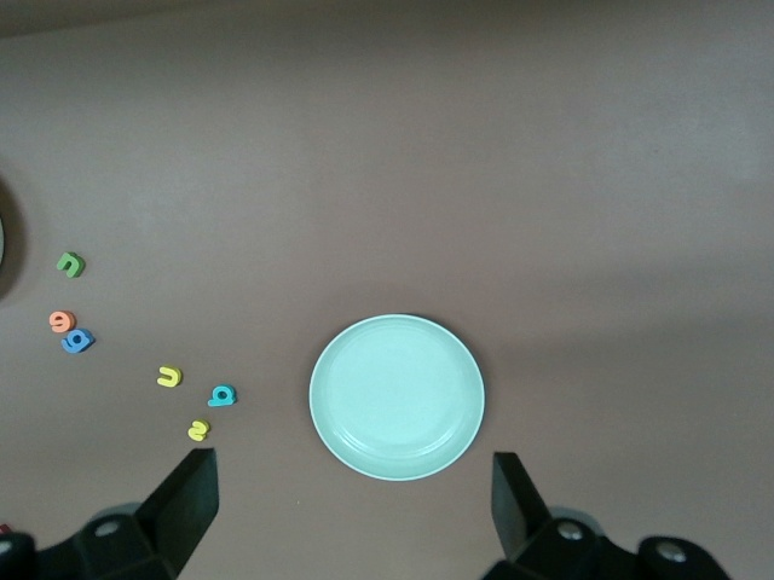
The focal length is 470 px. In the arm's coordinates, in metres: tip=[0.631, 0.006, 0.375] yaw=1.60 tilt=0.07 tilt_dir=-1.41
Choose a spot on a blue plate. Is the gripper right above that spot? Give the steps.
Blue plate: at (396, 392)
Spot straight below the gripper: (399, 303)
Error right in the picture ≈ -0.004 m
Error up in the picture ≈ -0.104 m
Picture right, in the arm's axes = (cos(yaw), sin(yaw)) = (cos(1.60), sin(1.60)) = (-0.029, 1.000)
Picture up, in the arm's axes = (-sin(yaw), cos(yaw)) = (-1.000, -0.029)
Move = error right * picture right + error up * picture up = -0.004 * (-0.029, 1.000) + (-0.104) * (-1.000, -0.029) = (0.104, -0.001) m
New position = tip + move = (0.631, 0.006) + (0.104, -0.001) = (0.735, 0.005) m
Length of the move = sqrt(0.104^2 + (-0.001)^2) = 0.104 m
Lined up (within 0.02 m)? 0.104 >= 0.02, so no
